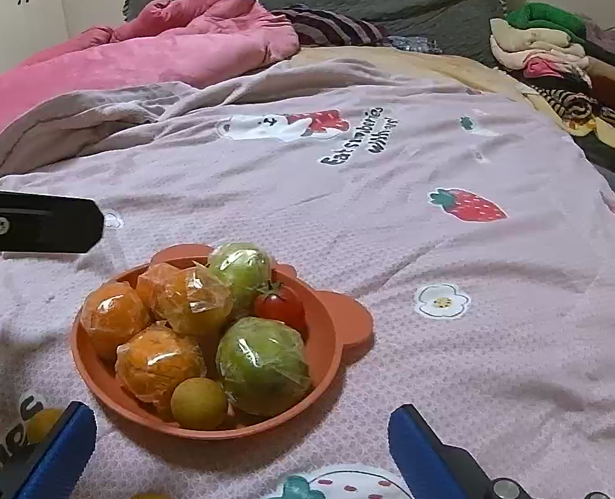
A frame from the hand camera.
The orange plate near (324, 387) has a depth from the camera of 0.16 m.
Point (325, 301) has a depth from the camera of 0.22 m.
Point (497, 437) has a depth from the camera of 0.16 m.
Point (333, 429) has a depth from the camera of 0.16 m.
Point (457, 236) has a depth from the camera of 0.29 m.
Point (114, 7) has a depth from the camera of 1.96 m.
